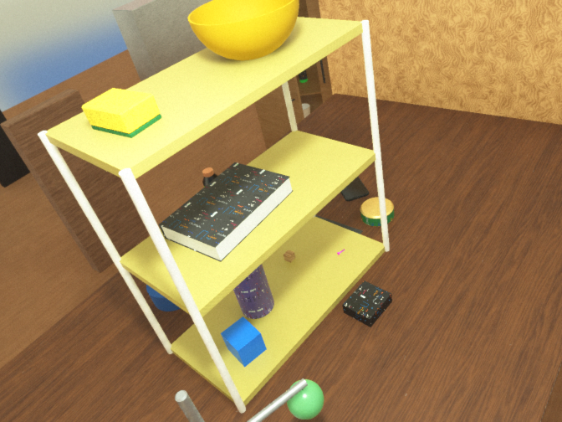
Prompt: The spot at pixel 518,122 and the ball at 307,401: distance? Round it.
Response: 45 inches

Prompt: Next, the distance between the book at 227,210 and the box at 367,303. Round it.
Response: 14 inches

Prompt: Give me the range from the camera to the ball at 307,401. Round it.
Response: 27 inches

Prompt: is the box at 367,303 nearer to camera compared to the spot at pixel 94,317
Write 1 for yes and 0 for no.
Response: 1

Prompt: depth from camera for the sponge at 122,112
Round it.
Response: 24 inches

